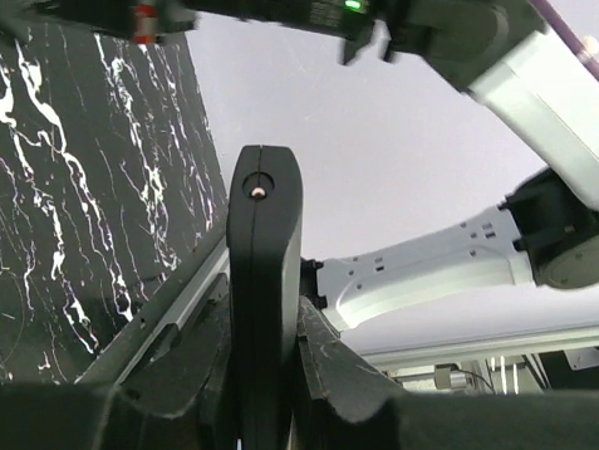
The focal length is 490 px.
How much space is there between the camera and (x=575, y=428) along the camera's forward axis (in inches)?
1.31

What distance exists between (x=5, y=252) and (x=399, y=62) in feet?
2.060

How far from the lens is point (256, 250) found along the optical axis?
0.272ft

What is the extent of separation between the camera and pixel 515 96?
31.4 centimetres

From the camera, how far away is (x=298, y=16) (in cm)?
27.4

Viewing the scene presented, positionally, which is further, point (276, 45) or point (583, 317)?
point (583, 317)

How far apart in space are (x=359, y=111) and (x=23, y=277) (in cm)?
59.4

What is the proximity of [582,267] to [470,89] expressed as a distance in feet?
0.684

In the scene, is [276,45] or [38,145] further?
[276,45]

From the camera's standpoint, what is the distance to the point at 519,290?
843 mm

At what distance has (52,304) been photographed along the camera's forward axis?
0.303m

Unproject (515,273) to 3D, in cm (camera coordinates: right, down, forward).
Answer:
(19.0, 4.3, 43.9)

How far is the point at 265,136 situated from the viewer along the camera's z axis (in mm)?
796

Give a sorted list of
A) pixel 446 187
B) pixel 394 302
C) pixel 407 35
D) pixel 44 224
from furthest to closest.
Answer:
pixel 446 187 > pixel 394 302 > pixel 44 224 > pixel 407 35

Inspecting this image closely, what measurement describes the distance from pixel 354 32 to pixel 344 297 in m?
0.270

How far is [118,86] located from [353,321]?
1.057 feet

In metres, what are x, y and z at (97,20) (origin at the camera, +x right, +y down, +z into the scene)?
(-0.119, -0.120, 0.283)

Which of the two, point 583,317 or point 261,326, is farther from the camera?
point 583,317

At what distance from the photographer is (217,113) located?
765mm

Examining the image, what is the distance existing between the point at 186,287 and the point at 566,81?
39.8cm

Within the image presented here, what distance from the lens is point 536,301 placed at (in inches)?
33.31

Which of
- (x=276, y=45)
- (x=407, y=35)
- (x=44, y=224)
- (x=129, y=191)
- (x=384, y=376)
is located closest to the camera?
(x=384, y=376)

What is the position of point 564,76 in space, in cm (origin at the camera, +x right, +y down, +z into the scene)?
(16.1, -9.0, 30.9)
